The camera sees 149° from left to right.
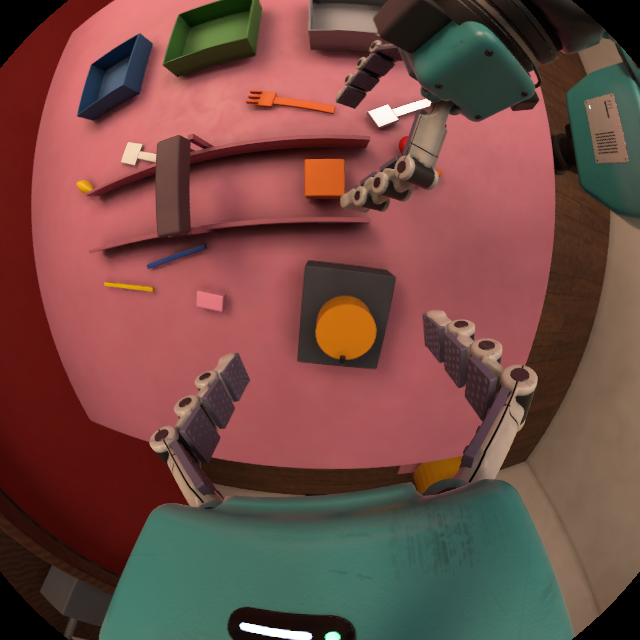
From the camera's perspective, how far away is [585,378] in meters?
1.180

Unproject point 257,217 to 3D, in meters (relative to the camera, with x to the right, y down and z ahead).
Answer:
(-0.085, -0.139, 0.305)

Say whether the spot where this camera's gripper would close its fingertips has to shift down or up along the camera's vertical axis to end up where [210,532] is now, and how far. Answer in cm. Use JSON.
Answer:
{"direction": "down", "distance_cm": 2.3}

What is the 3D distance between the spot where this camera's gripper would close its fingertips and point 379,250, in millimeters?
216

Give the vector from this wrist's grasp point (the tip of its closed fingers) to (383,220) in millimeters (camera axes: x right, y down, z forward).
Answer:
(78, -151, 153)

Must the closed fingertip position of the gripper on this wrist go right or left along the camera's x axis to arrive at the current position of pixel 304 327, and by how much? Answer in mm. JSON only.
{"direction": "left", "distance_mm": 26}

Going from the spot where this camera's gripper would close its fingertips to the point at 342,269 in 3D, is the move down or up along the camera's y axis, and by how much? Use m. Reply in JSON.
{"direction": "up", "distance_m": 0.077}

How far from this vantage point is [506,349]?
1.205 ft

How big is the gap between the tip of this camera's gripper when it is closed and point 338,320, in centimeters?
12.0

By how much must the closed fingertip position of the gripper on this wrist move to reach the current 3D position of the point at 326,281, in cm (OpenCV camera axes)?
(0.1, -6.3, 13.7)

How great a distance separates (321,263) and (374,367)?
15.6 cm

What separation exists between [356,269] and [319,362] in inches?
5.16

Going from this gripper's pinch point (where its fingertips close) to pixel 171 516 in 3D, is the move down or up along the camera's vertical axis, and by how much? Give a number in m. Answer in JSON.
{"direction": "down", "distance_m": 0.025}

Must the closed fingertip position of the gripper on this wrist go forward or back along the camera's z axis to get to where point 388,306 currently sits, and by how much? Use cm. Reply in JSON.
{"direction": "forward", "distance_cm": 14.5}

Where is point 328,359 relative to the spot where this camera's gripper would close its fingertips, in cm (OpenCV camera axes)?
(0.5, 3.4, 17.5)

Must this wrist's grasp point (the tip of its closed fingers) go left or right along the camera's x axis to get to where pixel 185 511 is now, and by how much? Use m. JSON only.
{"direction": "left", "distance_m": 0.037}

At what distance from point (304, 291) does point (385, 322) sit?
108 millimetres

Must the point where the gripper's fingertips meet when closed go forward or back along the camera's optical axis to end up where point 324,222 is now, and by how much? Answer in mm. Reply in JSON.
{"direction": "forward", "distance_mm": 150}

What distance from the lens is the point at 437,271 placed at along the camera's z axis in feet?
1.062

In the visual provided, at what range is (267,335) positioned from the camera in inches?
14.51
